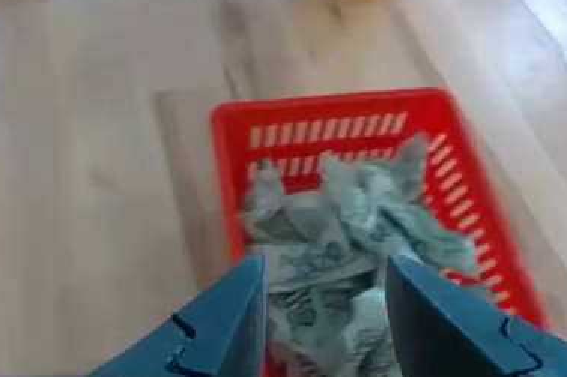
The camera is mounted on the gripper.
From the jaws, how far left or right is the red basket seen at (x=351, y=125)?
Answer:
1.7 centimetres right
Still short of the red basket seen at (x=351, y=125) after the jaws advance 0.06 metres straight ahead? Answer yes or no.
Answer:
yes
